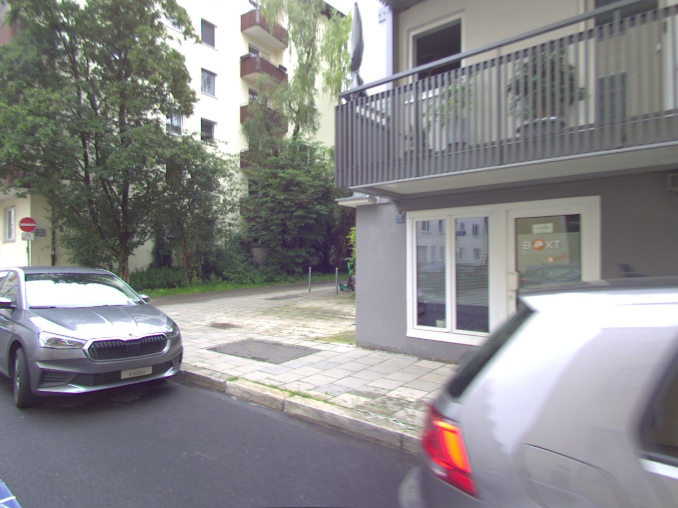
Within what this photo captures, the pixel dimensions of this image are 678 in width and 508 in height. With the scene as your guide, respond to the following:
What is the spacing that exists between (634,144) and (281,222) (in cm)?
1734

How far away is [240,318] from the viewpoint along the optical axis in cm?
1039

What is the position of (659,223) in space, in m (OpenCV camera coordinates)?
(3.26, -0.30, 4.57)

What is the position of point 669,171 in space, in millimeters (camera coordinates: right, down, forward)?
(3324, -808, 4534)

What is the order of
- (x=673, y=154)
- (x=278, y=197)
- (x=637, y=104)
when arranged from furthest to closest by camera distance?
(x=278, y=197), (x=673, y=154), (x=637, y=104)

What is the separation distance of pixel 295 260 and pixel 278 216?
2893 mm

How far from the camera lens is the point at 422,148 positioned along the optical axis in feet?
14.6

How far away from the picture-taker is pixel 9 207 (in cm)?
1800

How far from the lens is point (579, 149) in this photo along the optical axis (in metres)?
3.71

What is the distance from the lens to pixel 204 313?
1131 cm

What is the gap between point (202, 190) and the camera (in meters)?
17.6

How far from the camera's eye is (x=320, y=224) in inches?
896

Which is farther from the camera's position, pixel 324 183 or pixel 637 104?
pixel 324 183

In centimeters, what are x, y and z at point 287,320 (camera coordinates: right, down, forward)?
(-124, 153, 995)

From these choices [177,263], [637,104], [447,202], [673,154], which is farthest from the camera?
[177,263]

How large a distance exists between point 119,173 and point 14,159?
378 cm

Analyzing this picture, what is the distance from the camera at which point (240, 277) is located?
19.2 metres

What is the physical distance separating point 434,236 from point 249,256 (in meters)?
16.7

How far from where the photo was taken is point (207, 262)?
65.9 feet

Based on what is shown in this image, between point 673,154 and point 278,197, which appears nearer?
point 673,154

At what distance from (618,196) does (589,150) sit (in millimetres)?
1382

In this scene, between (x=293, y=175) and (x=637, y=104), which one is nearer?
(x=637, y=104)

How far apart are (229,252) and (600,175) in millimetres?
19313
